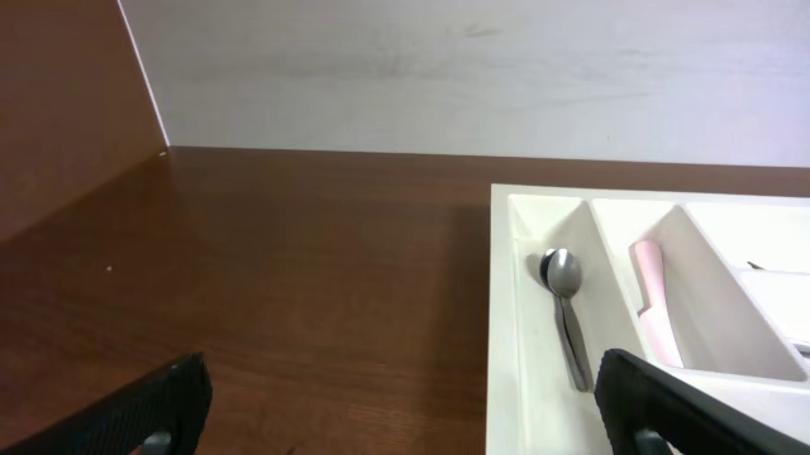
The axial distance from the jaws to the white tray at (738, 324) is 15.8 centimetres.
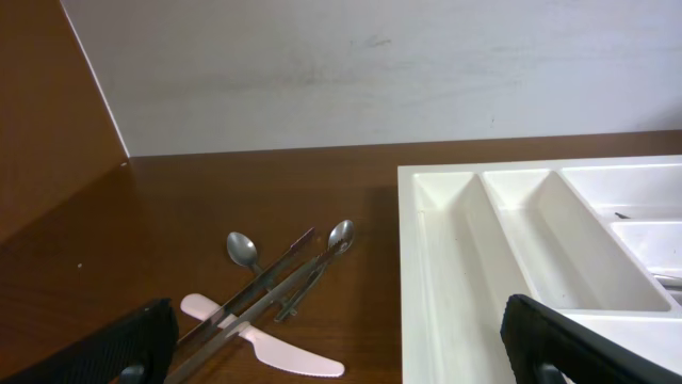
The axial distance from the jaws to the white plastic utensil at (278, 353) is 11.8 centimetres.
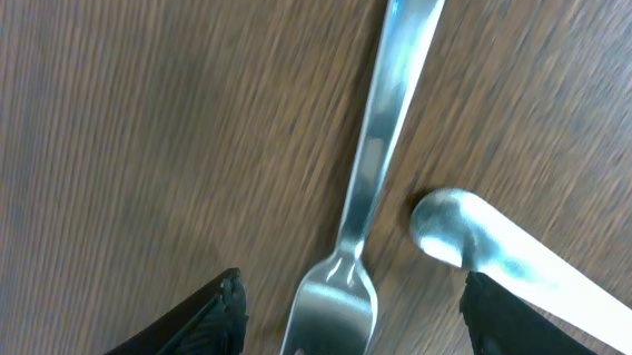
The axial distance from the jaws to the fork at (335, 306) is 0.8 centimetres.
